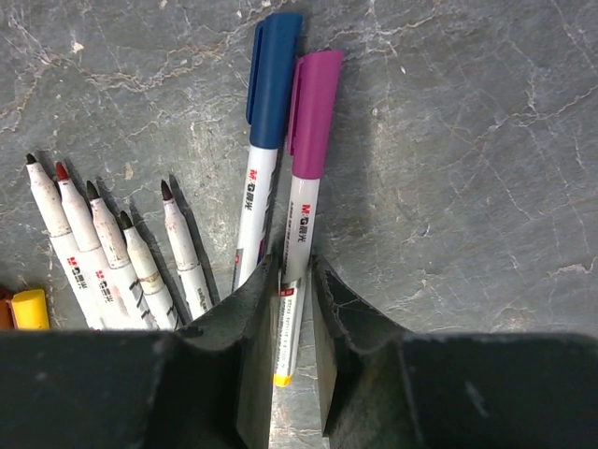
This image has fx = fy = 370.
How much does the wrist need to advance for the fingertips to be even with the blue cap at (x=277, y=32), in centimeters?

3

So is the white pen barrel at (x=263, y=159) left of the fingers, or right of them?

left

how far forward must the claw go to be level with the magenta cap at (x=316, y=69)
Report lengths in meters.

0.03

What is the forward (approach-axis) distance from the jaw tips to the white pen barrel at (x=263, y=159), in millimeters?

17

